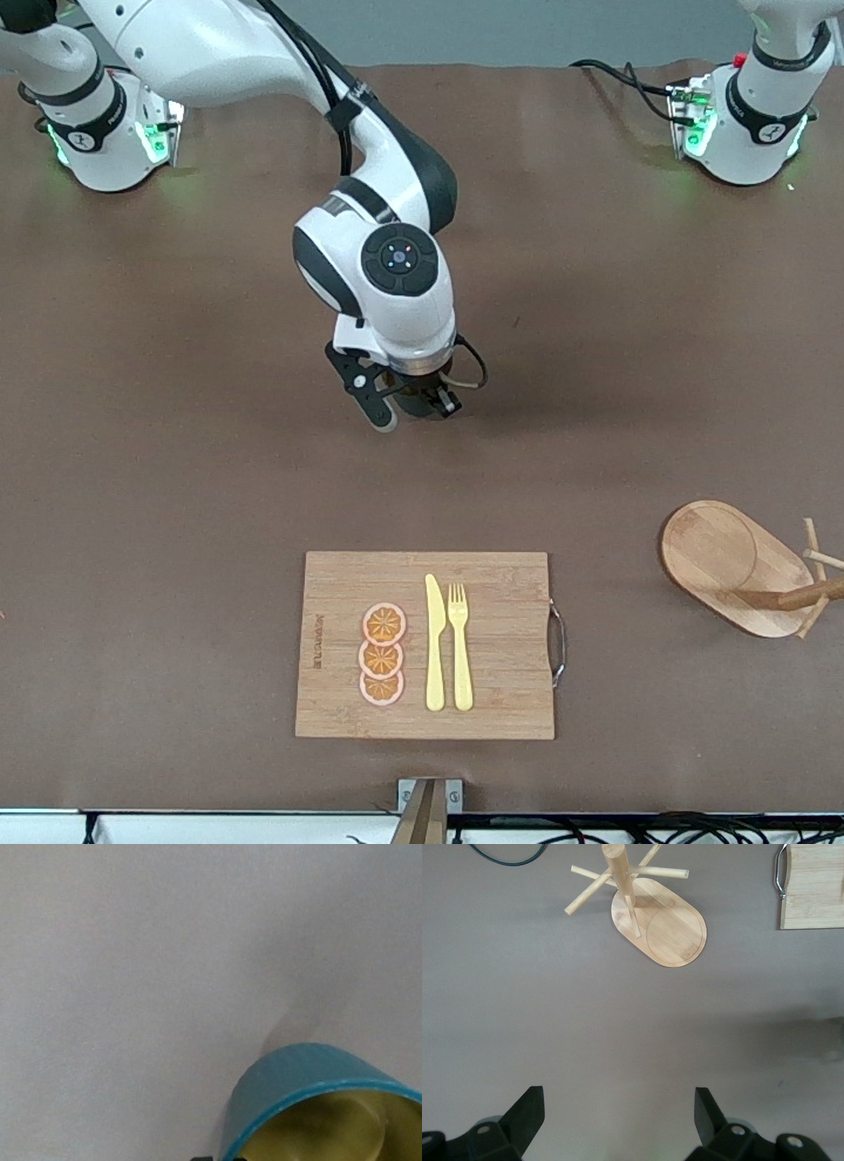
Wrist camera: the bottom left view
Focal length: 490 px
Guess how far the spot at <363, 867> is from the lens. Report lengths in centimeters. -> Estimated at 23.4 cm.
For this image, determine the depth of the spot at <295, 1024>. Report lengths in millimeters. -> The camera is 250 mm from the spot at <295, 1024>.
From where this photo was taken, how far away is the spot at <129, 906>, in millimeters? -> I'd estimate 246 mm.
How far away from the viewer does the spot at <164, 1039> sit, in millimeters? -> Close to 257 mm.
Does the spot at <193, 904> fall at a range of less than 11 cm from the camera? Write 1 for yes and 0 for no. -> 0
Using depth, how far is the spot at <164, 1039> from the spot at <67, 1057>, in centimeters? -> I get 5.2 cm.
